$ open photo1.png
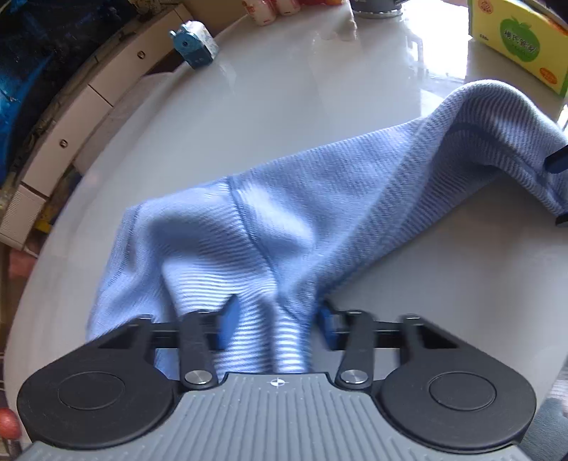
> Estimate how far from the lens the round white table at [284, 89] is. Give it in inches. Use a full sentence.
The camera is 10 inches from the round white table at [284, 89].
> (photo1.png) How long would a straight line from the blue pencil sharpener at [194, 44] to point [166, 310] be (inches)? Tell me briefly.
I get 15 inches.
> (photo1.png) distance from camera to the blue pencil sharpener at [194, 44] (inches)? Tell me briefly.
Close to 12 inches.
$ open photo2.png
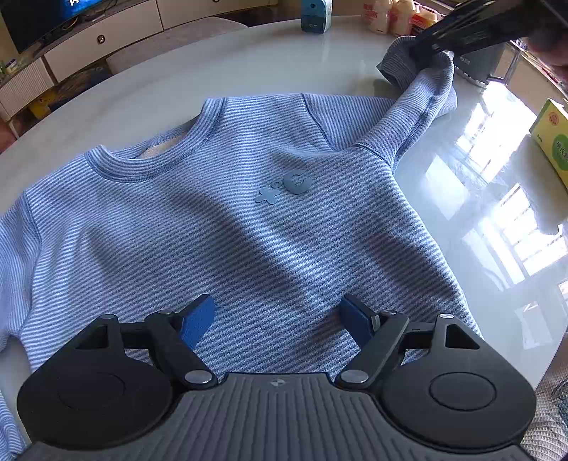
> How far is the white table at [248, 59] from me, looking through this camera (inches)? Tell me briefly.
Maybe 12 inches.
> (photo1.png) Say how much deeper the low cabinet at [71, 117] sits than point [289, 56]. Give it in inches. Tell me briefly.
Roughly 27 inches farther from the camera.
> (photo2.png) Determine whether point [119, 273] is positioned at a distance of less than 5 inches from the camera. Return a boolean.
False
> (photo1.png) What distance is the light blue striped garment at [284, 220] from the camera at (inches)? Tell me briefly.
I'd estimate 6 inches.
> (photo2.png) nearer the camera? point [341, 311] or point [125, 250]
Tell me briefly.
That would be point [341, 311].
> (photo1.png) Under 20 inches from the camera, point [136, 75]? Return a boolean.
False
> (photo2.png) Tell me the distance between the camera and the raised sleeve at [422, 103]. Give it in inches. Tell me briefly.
Roughly 7 inches.
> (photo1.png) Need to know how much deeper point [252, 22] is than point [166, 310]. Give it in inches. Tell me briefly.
Something like 8 inches.
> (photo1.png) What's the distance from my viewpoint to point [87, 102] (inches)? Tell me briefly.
Point [87, 102] sits about 38 inches away.
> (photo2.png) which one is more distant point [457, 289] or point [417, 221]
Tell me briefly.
That would be point [417, 221].
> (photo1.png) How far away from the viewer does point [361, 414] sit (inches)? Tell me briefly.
Around 2 inches.
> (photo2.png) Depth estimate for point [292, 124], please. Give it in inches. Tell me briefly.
It's 9 inches away.
